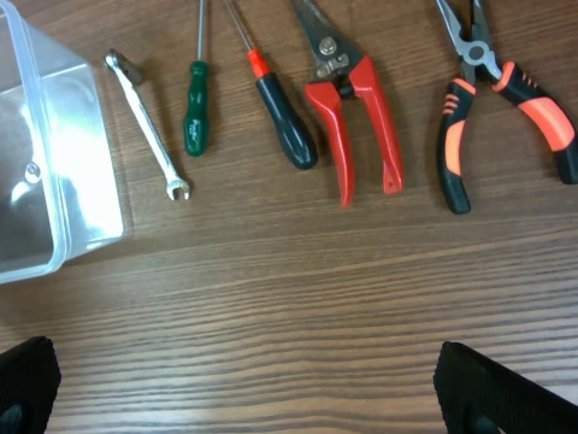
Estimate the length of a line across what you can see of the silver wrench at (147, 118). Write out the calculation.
True size ≈ 13.1 cm
Edge pixels: (115, 50), (186, 199)
Size in pixels = √((186 − 115)² + (199 − 50)²) = 165 px
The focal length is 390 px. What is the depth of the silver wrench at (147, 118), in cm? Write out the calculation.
Depth = focal length × true size / size in pixels = 390 × 13.1 / 165 = 31.0 cm
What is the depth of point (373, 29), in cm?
28.6
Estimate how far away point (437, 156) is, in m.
0.27
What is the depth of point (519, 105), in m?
0.26
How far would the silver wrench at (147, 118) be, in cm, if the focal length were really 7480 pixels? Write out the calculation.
Depth = focal length × true size / size in pixels = 7480 × 13.1 / 165 = 593.9 cm
